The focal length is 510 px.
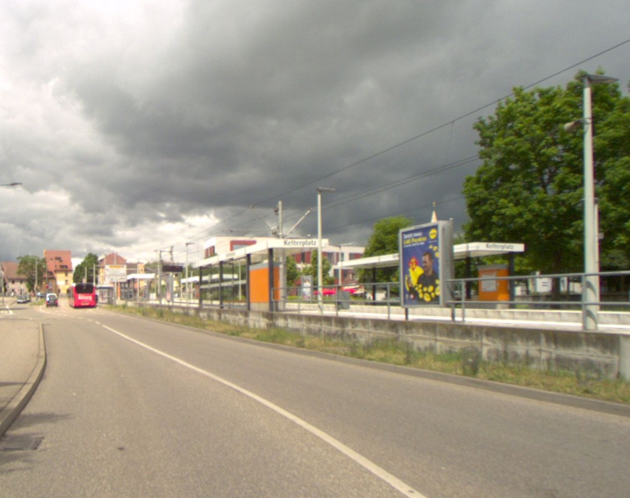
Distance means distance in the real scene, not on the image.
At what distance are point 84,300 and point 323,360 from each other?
4903cm

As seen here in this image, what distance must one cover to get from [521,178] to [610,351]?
83.2 ft

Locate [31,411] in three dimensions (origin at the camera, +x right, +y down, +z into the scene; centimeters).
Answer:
(-421, 243, 669)

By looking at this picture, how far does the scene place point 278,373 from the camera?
1086 cm

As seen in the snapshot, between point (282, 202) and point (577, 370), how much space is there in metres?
24.5

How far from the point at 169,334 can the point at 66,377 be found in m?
10.6

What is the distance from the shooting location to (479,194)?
34.3 m

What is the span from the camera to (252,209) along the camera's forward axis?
31.6 metres

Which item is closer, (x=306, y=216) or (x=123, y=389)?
(x=123, y=389)

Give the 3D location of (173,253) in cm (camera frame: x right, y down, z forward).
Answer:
(-1684, 41, 5888)

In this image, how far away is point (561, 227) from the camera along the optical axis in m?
32.2

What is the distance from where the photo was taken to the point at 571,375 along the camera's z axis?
9.47 m

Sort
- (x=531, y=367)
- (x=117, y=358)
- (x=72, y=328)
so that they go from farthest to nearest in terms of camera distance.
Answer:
(x=72, y=328) > (x=117, y=358) > (x=531, y=367)

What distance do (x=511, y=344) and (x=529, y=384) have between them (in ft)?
4.77

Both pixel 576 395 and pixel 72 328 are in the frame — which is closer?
pixel 576 395

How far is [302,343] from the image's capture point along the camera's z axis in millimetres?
15279

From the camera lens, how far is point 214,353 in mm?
14162

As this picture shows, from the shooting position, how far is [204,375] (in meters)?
10.4

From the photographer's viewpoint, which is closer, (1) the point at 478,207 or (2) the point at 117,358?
(2) the point at 117,358

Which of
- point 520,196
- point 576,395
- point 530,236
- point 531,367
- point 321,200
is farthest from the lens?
point 530,236

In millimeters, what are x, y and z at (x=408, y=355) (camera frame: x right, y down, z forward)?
(1848, 2403, 12422)

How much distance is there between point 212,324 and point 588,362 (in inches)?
666

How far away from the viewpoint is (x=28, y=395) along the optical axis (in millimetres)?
7252
